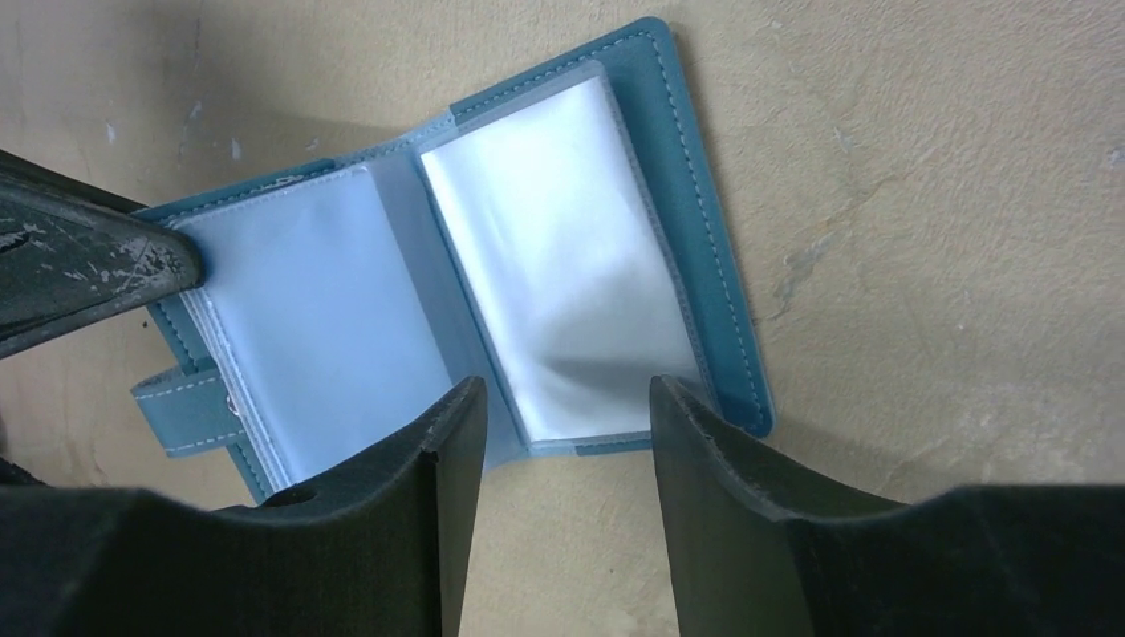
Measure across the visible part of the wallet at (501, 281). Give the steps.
Real size ≈ 15.5 cm
Opposite edges: (162, 372), (723, 222)
Apparent size = √((723 - 162)² + (372 - 222)²) = 581 px
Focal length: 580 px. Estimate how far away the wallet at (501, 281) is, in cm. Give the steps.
Distance = focal length × real size / apparent size = 580 × 15.5 / 581 = 15.5 cm
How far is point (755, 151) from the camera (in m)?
0.129
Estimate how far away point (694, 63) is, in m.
0.129
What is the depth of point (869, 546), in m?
0.045
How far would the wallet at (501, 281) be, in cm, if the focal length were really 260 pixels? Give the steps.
Distance = focal length × real size / apparent size = 260 × 15.5 / 581 = 6.9 cm
